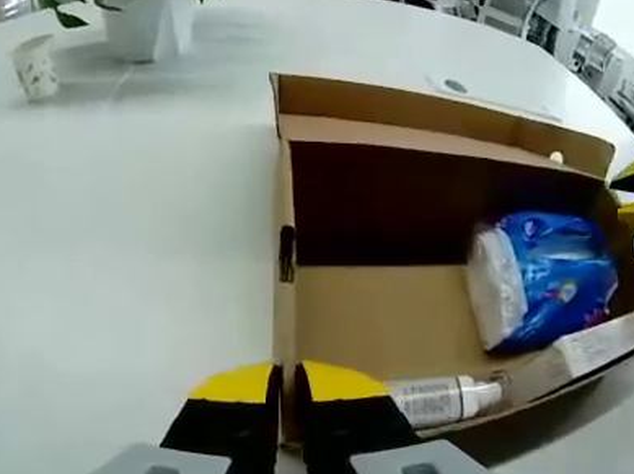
**Question:** Identify the one closer to the camera: the box at <369, 313> or the point at <493, 118>.
**Answer:** The box at <369, 313>.

**Question:** which is deeper the point at <23, 124> or the point at <191, 285>
**Answer:** The point at <23, 124>.

**Question:** Are the camera and the table at <2, 264> separated by more than 120 mm? (Y/N)
**Answer:** Y.

**Question:** nearer the camera? the point at <421, 98> or the bottle at <442, 398>
**Answer:** The bottle at <442, 398>.

**Question:** which one is more distant the point at <87, 458> or the point at <455, 331>
**Answer:** The point at <455, 331>.

**Question:** Estimate the camera's range to the point at <204, 310>. Roughly is fine.
**Answer:** 210 mm.

**Question:** Find the distance between the table at <2, 264> and the bottle at <442, 398>. Roughly is fine.
**Answer:** 332 mm.

**Question:** How much is the distance from the point at <87, 458> to the point at <191, 285>? Roughly is fine.
**Answer:** 138 mm.

